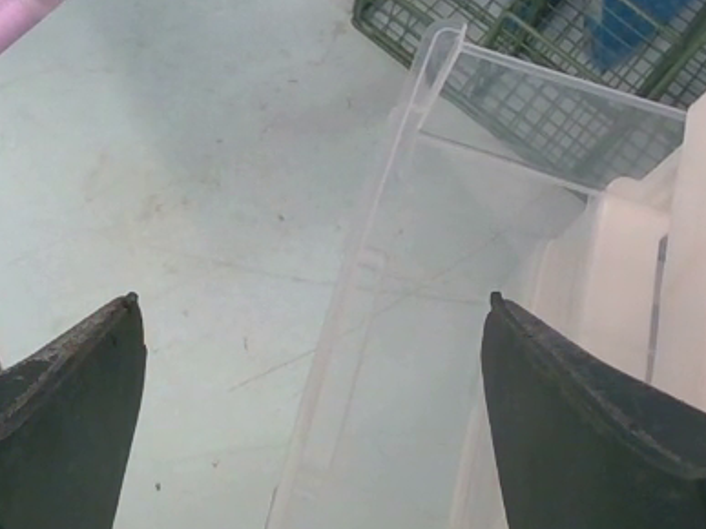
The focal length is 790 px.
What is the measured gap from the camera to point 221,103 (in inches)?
18.47

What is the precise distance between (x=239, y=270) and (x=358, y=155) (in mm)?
102

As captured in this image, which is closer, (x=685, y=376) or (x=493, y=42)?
(x=685, y=376)

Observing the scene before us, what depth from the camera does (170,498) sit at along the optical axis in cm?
38.6

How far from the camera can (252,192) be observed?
451 millimetres

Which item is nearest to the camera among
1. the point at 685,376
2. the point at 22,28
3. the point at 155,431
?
the point at 685,376

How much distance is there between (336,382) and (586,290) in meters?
0.155

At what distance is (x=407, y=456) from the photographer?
0.413 meters

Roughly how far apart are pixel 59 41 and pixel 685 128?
1.192 ft

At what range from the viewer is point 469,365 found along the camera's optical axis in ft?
1.430

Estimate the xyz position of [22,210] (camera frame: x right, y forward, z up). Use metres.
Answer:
(-0.182, 0.425, 0.030)

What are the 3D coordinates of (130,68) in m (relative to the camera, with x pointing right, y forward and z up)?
(-0.135, 0.467, 0.119)

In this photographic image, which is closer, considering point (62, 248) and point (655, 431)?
point (655, 431)

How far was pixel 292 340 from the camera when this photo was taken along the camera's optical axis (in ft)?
1.393

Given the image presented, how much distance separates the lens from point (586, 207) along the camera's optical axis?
1.160ft

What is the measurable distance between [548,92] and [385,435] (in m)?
0.208

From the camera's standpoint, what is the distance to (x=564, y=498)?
4.04 inches

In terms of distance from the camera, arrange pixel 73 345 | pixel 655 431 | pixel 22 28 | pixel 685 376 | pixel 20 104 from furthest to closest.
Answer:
pixel 20 104 → pixel 22 28 → pixel 685 376 → pixel 73 345 → pixel 655 431

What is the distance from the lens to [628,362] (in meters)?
0.304

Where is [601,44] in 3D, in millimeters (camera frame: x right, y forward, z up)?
(158, 502, 141)

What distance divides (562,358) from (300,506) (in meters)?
0.306

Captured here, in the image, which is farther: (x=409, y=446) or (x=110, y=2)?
(x=110, y=2)

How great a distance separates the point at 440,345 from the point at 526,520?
31.8 cm
